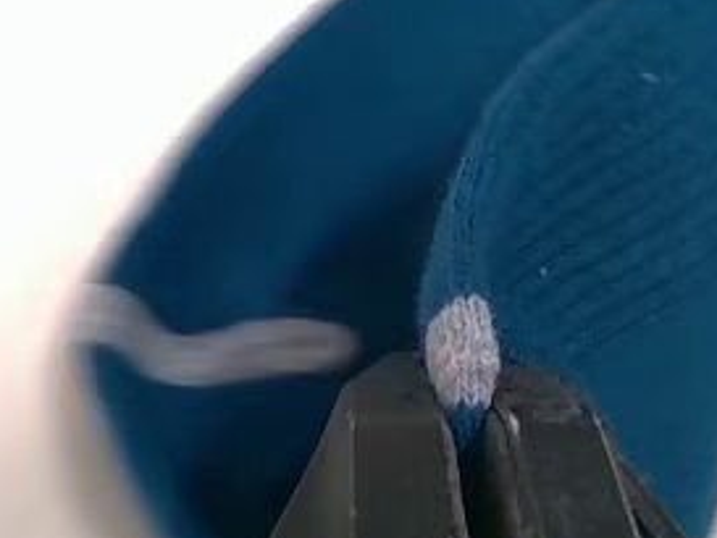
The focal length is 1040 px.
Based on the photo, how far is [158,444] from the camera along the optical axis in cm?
12.1

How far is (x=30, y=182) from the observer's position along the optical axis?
5.27 inches

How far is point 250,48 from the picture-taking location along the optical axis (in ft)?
0.513

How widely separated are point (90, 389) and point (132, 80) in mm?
48

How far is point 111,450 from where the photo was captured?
0.393ft

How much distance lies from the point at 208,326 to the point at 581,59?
0.180 feet

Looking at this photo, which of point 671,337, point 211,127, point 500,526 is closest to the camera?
point 500,526

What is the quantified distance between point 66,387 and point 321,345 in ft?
0.101

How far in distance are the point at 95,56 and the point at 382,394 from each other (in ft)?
0.289

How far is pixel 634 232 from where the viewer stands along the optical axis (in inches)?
4.62

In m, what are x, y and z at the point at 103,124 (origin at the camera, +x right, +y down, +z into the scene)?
(-0.034, -0.020, 0.141)

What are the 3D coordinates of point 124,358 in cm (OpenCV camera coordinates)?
(-2.8, 1.1, 12.5)

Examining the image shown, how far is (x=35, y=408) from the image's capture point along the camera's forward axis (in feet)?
0.393

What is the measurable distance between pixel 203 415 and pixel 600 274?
0.159 feet

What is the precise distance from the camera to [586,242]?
11.5cm

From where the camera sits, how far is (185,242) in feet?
0.439

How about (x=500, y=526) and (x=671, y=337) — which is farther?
(x=671, y=337)

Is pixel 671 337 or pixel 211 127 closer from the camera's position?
pixel 671 337

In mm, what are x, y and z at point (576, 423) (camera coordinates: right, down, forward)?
(16, 11, 76)

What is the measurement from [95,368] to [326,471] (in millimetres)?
59

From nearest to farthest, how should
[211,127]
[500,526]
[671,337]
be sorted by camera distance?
1. [500,526]
2. [671,337]
3. [211,127]

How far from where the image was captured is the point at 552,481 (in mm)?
70
